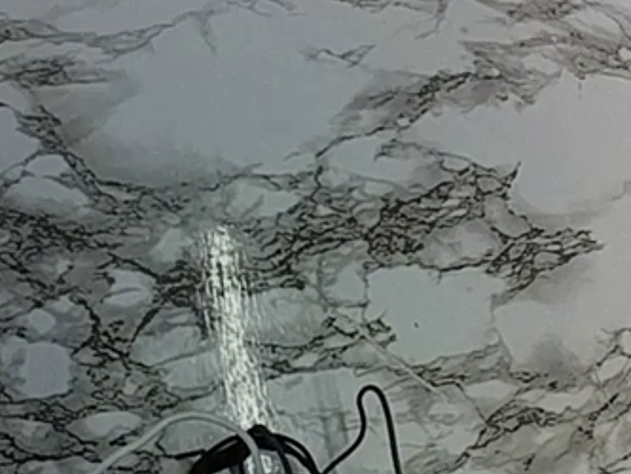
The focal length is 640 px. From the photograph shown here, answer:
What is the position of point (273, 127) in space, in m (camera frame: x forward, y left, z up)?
(0.271, 0.018, 0.047)

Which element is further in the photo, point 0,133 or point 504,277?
point 504,277

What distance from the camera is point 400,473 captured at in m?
0.234

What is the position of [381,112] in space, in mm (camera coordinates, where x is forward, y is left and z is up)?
(287, -30, 57)

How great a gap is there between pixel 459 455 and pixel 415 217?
102mm

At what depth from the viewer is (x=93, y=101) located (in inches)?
10.10

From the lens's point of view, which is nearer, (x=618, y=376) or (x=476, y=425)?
(x=476, y=425)

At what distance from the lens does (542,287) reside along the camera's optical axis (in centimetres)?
27.7

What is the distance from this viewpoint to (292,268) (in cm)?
25.2

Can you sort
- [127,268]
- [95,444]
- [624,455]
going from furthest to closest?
[624,455] → [127,268] → [95,444]

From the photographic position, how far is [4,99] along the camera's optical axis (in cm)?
24.8

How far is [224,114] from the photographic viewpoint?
0.268 m

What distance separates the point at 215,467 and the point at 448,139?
17.7cm

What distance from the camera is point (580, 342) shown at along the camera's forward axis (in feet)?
0.892

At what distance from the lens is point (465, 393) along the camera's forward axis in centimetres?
25.1

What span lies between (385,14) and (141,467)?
0.778 feet

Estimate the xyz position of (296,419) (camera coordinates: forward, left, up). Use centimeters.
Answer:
(23.2, 0.7, -6.8)

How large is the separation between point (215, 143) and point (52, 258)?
8.2 cm

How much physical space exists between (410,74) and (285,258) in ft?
0.372

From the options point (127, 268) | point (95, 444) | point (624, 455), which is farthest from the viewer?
point (624, 455)

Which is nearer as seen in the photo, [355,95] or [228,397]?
[228,397]

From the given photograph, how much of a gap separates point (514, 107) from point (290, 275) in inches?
5.82

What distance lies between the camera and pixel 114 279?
0.235 m
